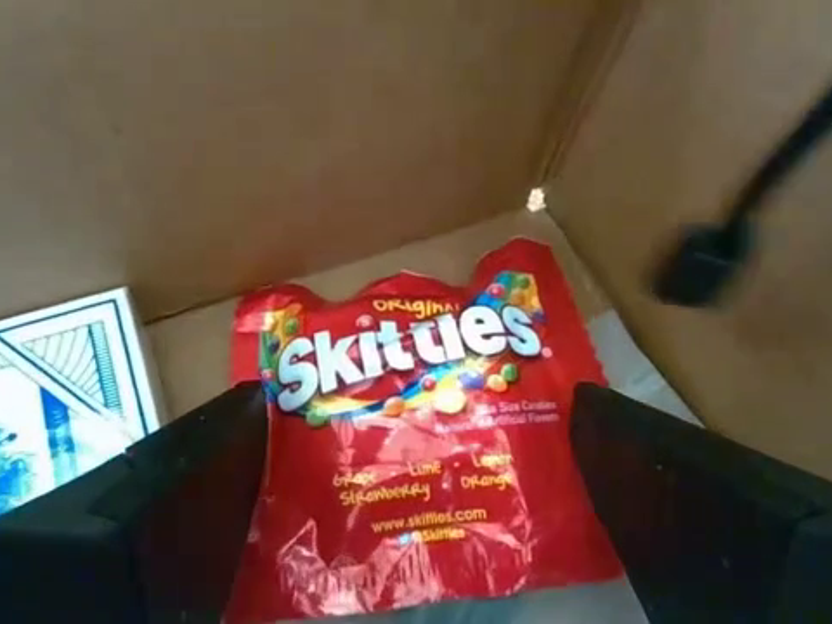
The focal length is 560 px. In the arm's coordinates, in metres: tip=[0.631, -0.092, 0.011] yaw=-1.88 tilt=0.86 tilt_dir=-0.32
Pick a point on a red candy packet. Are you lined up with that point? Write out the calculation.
Red candy packet: at (425, 508)
Going straight down, the gripper lands at: (423, 407)
Gap right in the image ≈ 0.000 m
Gap up in the image ≈ -0.019 m
Image right, in the arm's axes = (cos(yaw), sin(yaw)) = (cos(-1.88), sin(-1.88)) = (-0.304, -0.953)
Image up, in the arm's axes = (-sin(yaw), cos(yaw)) = (0.953, -0.304)
Move = gap right × image right + gap up × image up = 0.000 × (-0.304, -0.953) + (-0.019) × (0.953, -0.304) = (-0.018, 0.006) m
New position = tip + move = (0.631, -0.092) + (-0.018, 0.006) = (0.613, -0.086) m
Distance to move = √((-0.018)² + 0.006²) = 0.019 m
Lined up (within 0.02 m)? 0.019 < 0.02, so yes
